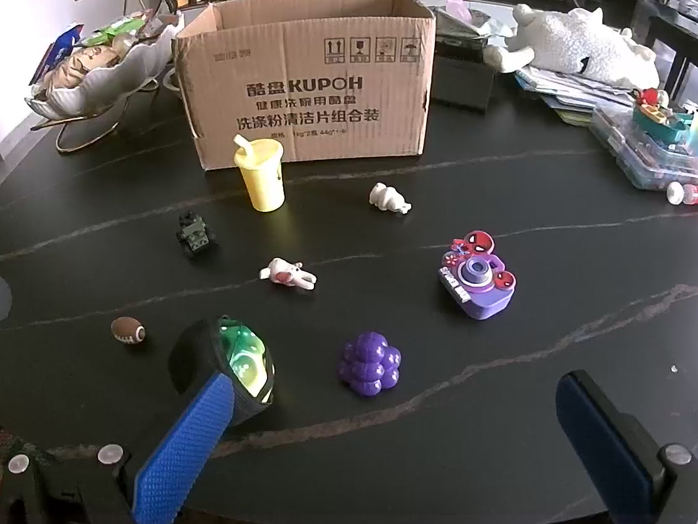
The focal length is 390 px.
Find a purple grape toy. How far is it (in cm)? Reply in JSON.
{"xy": [371, 364], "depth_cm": 21.7}
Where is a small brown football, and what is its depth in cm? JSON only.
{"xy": [129, 330], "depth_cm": 22.3}
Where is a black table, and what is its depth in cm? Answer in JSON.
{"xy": [594, 299], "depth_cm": 28.1}
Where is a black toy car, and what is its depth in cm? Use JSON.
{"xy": [195, 235], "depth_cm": 28.0}
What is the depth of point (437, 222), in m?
0.329
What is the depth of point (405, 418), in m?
0.218
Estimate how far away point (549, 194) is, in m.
0.365
